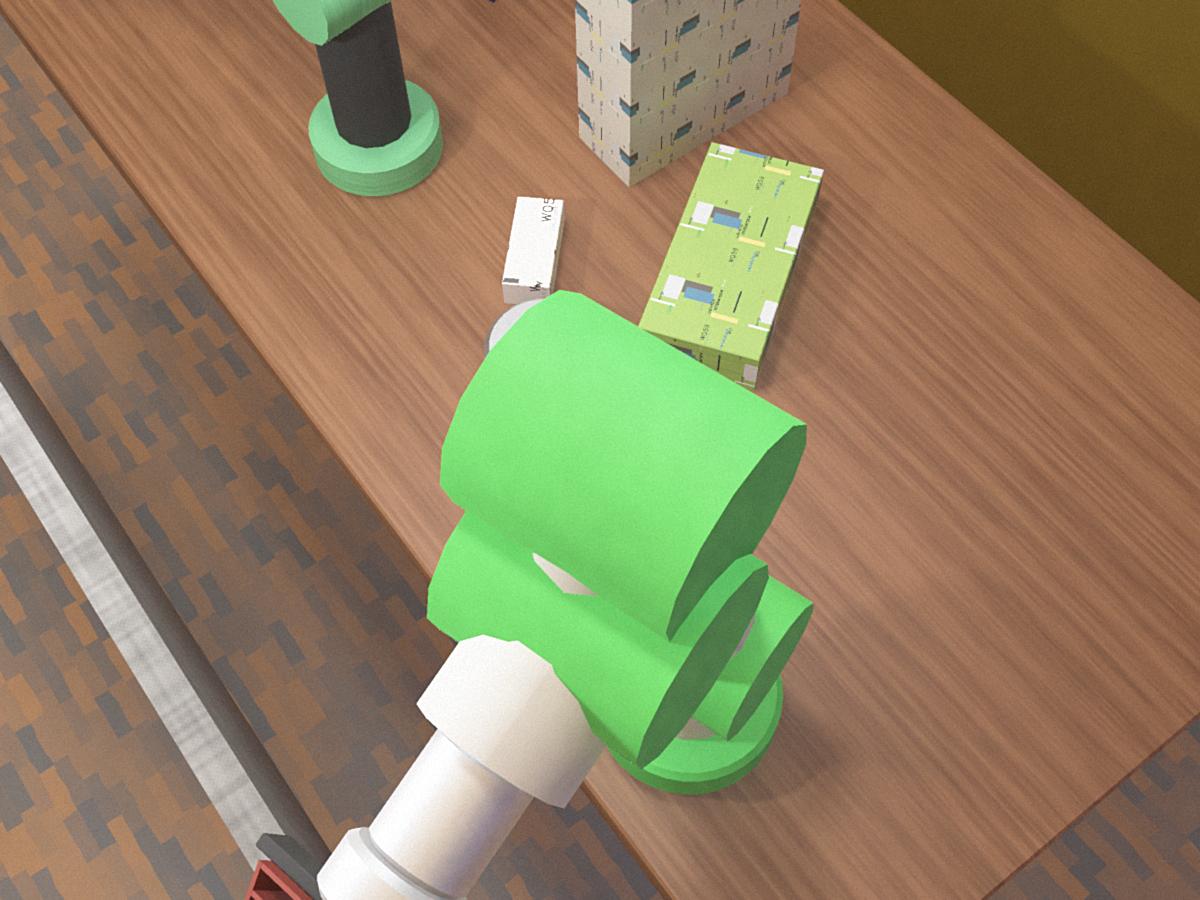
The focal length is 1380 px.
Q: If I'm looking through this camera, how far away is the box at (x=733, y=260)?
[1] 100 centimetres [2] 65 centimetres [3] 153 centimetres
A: [1]
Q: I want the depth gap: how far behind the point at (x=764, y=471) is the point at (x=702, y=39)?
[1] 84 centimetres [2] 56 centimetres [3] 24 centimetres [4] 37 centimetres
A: [2]
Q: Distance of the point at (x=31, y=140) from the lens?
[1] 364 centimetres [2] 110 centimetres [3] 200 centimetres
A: [3]
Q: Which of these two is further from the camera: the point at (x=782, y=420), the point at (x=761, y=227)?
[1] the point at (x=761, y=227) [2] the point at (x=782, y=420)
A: [1]
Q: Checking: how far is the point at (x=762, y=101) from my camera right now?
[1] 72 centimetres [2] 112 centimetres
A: [2]
